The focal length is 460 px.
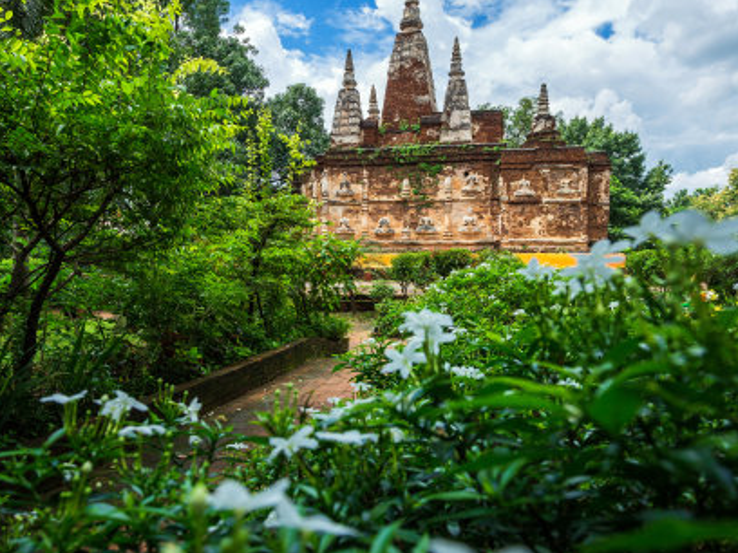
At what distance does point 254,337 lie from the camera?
205 inches

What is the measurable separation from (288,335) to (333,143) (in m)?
12.3

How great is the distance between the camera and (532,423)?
86cm

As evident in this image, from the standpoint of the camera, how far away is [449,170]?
15.3 metres

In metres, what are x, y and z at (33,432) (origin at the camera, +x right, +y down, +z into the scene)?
(-1.86, 0.86, 2.48)

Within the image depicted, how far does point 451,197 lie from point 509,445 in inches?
588

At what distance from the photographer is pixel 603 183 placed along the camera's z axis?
1564cm

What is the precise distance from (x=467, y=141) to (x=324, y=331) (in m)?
11.4

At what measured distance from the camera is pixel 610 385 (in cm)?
64

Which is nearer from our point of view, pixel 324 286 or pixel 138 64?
pixel 138 64

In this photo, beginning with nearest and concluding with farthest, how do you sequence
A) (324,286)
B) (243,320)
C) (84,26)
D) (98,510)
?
1. (98,510)
2. (84,26)
3. (243,320)
4. (324,286)

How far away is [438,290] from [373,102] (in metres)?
16.5

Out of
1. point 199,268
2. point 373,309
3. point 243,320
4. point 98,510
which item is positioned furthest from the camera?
point 373,309

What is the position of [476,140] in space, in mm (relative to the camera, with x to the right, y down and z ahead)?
(3785, -4837, 16630)

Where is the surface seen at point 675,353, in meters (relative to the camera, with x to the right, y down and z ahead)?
(0.47, 0.12, 0.73)

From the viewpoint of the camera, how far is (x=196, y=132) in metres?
2.71

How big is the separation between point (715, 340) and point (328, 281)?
5652mm

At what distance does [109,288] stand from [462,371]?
3.23 m

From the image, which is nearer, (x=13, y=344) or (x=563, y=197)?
(x=13, y=344)

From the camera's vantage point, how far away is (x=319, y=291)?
258 inches

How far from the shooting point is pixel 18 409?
2496 millimetres

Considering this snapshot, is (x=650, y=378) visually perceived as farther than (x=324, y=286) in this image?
No

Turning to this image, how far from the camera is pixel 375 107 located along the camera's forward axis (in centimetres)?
1921
